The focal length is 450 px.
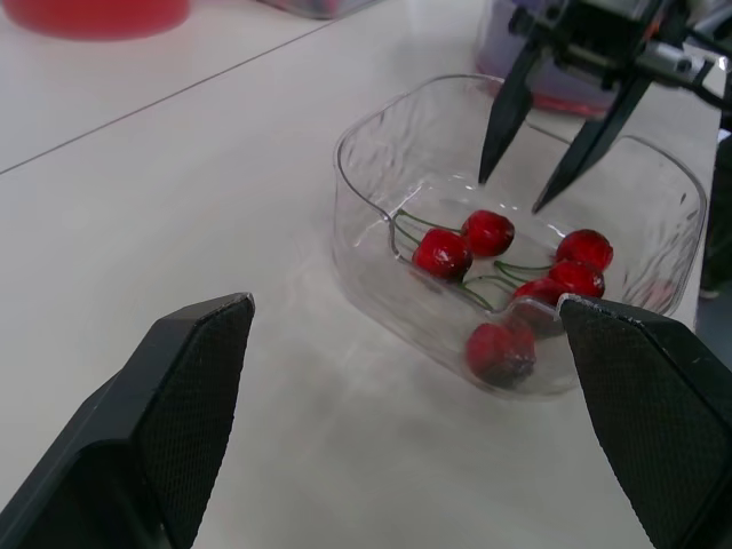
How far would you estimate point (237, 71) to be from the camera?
1.268 ft

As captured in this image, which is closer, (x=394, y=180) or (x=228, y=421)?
(x=228, y=421)

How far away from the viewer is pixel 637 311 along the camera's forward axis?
0.270ft

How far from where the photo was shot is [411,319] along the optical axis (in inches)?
9.42

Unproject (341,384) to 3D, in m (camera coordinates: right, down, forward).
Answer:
(-0.012, 0.051, 0.209)

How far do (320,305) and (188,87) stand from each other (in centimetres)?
24.3

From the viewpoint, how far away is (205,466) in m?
0.072

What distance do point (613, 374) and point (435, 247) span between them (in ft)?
0.562

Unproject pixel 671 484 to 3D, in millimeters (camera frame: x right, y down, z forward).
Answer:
(45, 31, 65)

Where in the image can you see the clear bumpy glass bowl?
(363, 219)

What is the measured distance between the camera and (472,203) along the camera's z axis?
0.308 m

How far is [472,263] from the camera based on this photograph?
272 mm

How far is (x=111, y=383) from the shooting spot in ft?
0.204

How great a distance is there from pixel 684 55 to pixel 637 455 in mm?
194

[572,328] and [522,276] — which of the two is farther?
[522,276]

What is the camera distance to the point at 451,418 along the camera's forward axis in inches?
8.08

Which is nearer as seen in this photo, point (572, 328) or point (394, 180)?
point (572, 328)
